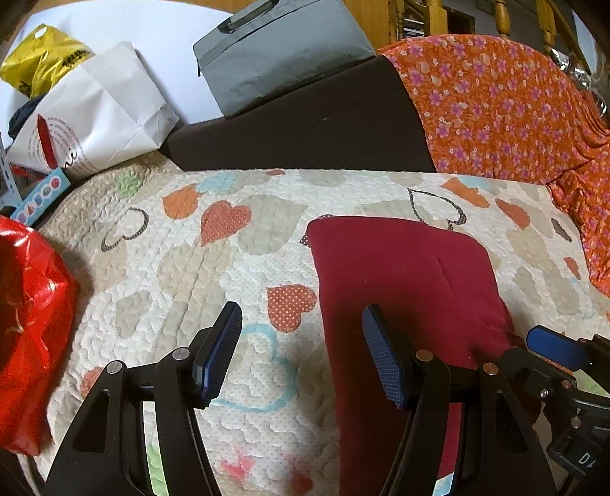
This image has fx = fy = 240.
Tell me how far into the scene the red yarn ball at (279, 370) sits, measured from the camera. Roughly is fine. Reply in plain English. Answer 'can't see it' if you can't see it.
can't see it

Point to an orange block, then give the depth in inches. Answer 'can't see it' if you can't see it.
can't see it

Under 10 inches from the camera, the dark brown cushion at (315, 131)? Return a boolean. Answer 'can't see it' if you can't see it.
false

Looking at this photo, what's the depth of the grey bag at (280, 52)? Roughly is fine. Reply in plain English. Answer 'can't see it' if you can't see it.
I'd estimate 14 inches.

